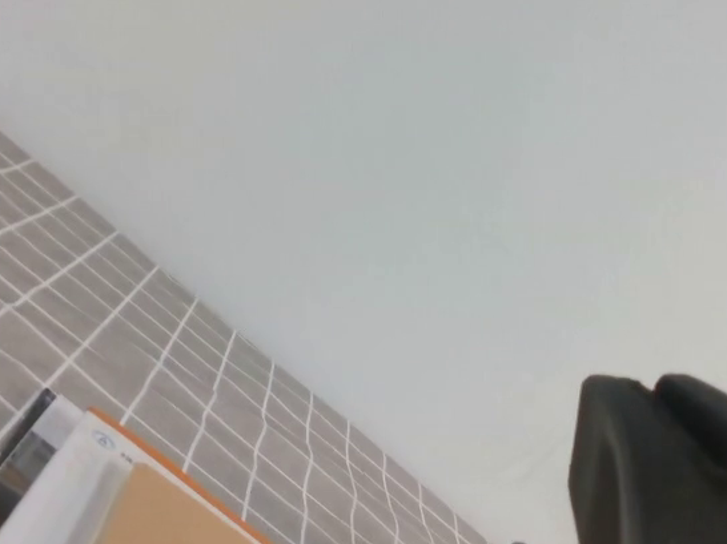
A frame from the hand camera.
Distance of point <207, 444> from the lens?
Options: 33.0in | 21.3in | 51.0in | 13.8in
21.3in
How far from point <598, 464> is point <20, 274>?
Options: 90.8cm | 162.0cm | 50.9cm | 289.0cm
50.9cm
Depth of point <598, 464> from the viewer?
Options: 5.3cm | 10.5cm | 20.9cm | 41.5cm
10.5cm
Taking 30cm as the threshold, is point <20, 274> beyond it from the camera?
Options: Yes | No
Yes
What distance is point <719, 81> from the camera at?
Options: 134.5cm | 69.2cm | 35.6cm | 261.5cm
69.2cm
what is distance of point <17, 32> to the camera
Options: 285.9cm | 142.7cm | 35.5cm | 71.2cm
71.2cm
